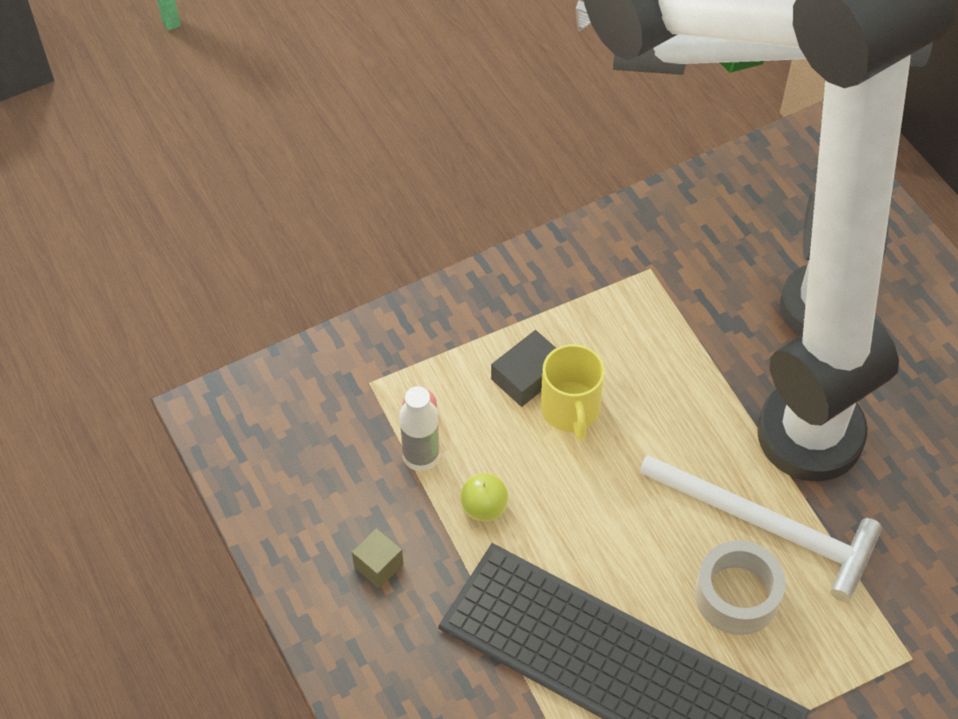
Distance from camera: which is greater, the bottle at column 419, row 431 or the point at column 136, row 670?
point at column 136, row 670
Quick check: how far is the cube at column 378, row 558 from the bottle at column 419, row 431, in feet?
0.5
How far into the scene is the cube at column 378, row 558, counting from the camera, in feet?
6.4
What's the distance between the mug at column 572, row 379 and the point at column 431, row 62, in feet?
4.9
